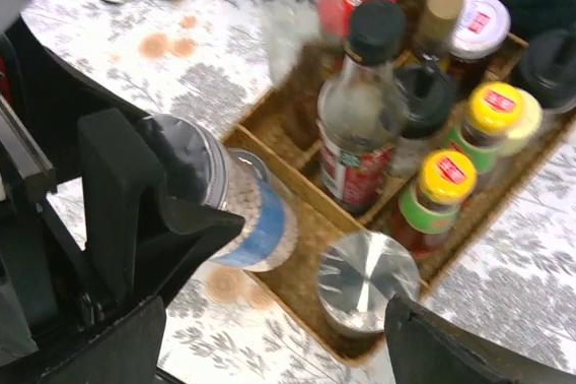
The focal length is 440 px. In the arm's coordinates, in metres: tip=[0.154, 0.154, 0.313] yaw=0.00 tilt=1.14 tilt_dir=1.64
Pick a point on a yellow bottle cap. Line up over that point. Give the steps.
Yellow bottle cap: at (447, 178)
Going straight down, the gripper lands at: (316, 344)
Offset right in the image ≈ 0.093 m
Offset up in the image ≈ 0.092 m
Image right, in the arm's axes = (cos(yaw), sin(yaw)) = (cos(0.00), sin(0.00)) = (1.000, 0.000)
Image up, in the arm's axes = (-sin(yaw), cos(yaw)) = (0.000, 1.000)
Move = offset right × image right + offset up × image up = 0.093 × (1.000, 0.000) + 0.092 × (0.000, 1.000) = (0.093, 0.092) m
New position = tip + move = (0.154, 0.154) + (0.093, 0.092) = (0.247, 0.246) m
Length of the move = √(0.093² + 0.092²) = 0.131 m
Lined up before moving (within 0.02 m)? 0.131 ≥ 0.02, so no
